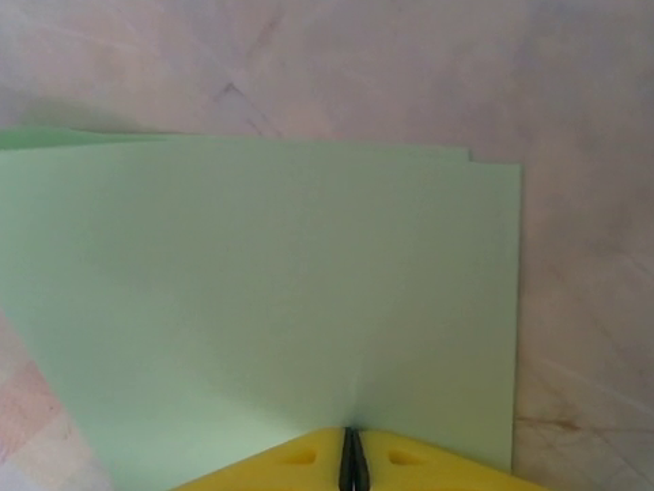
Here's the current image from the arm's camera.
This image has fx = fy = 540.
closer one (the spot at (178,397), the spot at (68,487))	the spot at (178,397)
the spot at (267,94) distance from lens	6.1 cm
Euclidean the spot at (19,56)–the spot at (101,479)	17.1 cm
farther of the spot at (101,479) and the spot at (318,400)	the spot at (101,479)
